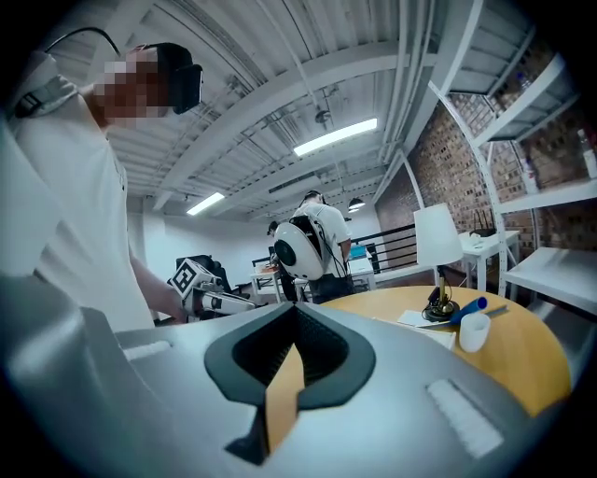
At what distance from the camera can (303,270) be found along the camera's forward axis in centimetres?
81.3

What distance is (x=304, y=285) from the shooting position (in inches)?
50.45

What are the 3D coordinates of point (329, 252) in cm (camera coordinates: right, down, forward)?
(20.8, 11.0, 94.7)

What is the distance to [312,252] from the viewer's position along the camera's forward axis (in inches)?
31.26

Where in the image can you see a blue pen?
(466,307)

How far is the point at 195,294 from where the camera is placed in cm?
23.3

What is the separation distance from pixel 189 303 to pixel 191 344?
0.263 m

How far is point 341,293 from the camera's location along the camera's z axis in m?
0.953

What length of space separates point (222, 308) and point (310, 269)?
0.609m

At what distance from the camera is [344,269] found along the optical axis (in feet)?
3.171

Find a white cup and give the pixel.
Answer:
(474, 331)

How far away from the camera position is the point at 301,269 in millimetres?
812

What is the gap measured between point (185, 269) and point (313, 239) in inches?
29.52

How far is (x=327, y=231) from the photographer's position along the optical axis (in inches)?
37.53

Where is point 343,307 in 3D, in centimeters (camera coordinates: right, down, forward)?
(21.5, 34.4, 62.2)

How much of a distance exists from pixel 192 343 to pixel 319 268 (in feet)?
2.644
